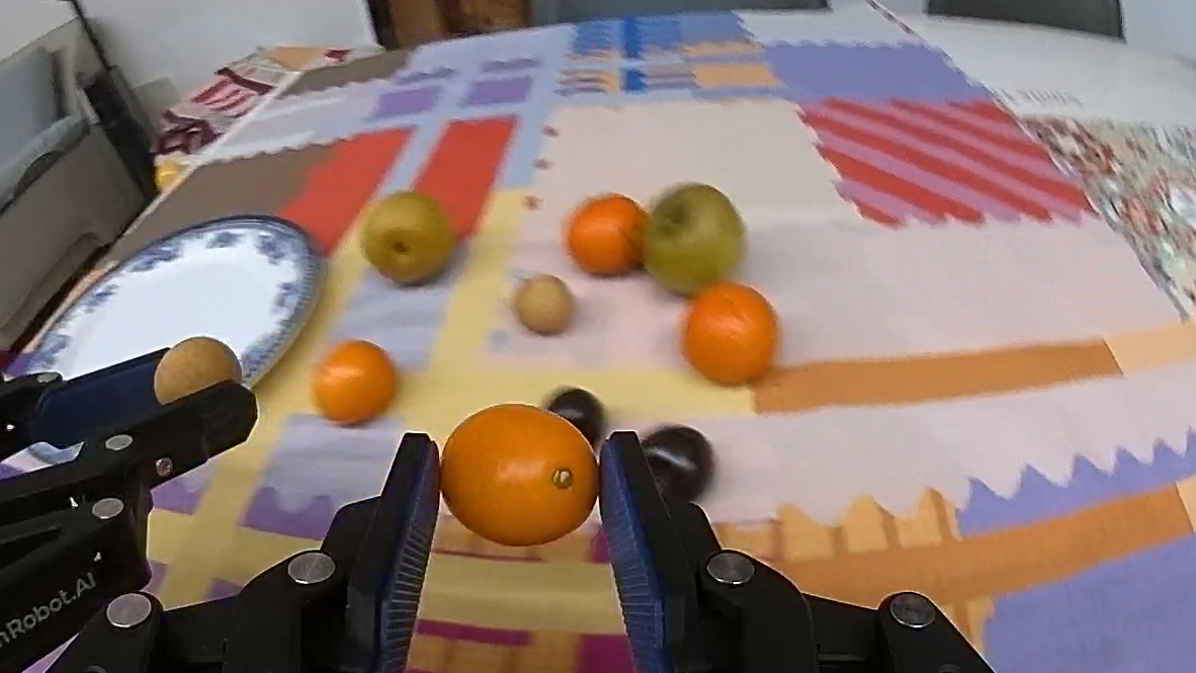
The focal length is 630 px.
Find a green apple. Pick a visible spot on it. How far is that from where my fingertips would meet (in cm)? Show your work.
Where the fingertips would meet: at (524, 456), depth ≈ 12.9 cm
Green apple: at (691, 232), depth ≈ 26.1 cm
Ahead = object depth − fingertip depth = 26.1 − 12.9 = 13.2 cm
Right of the fingertips ≈ 7.3 cm
Down from the fingertips ≈ -5.9 cm
Distance = √(ahead² + right² + down²) = √(13.2² + 7.3² + (-5.9)²) = 16.2 cm
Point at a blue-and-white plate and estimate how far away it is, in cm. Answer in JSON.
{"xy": [242, 282], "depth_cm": 35.8}
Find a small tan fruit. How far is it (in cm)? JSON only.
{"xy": [196, 364], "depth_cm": 16.2}
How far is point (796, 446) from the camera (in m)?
0.212
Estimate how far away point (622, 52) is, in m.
0.580
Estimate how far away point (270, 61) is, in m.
1.583
